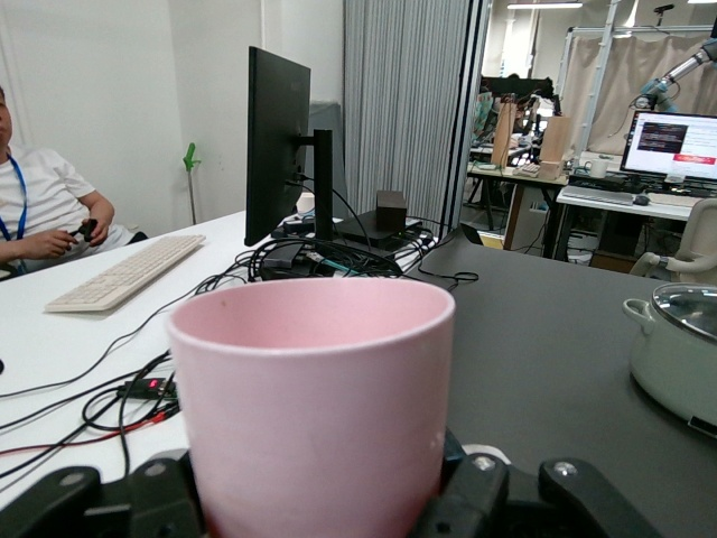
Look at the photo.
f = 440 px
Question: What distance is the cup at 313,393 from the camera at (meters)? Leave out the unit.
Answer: 0.080

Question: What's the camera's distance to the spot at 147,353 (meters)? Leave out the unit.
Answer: 0.698

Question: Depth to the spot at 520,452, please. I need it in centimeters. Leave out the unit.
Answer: 53.6

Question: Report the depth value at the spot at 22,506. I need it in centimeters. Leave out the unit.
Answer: 9.7

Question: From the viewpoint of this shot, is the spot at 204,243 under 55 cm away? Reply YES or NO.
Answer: NO

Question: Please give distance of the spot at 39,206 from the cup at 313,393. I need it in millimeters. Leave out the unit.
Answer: 1717

